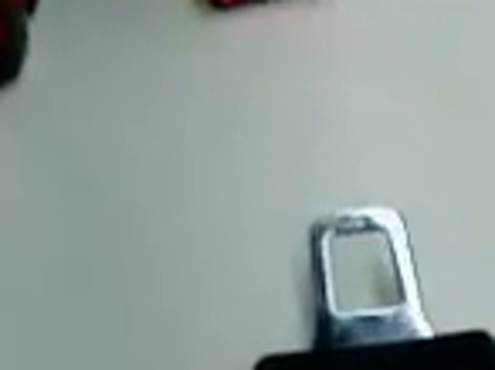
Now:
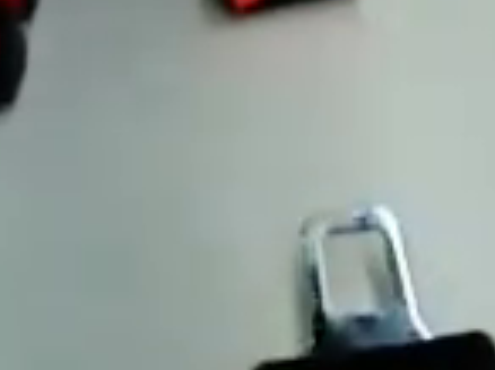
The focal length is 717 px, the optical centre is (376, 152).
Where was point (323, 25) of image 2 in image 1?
[301, 18]
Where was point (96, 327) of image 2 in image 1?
[87, 266]
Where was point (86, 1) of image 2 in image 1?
[85, 0]
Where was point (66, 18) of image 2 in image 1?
[65, 15]
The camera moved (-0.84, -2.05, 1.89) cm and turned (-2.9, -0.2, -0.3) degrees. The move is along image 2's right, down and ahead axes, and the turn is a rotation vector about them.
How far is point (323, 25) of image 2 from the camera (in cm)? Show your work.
Same point in image 1: (301, 18)
Lens distortion: small
With the camera's turn undone = (301, 18) rotated by (2.9, 0.2, 0.3) degrees = (304, -20)
Disparity in y = -20 - 25 = -45 px
Pixels from centre = -20 - 152 = -172 px
Depth = (focal length * move down - pixels from centre * move ahead) / disparity = (717 * (-2.05) - (-172) * 1.89) / (-45) = (-1469.85 - (-325.08)) / (-45) = -1144.77 / (-45) = 25.4 cm
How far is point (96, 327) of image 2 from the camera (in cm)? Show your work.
Same point in image 1: (87, 266)
Lens distortion: too large to triangulate
Depth ≈ 15.5 cm
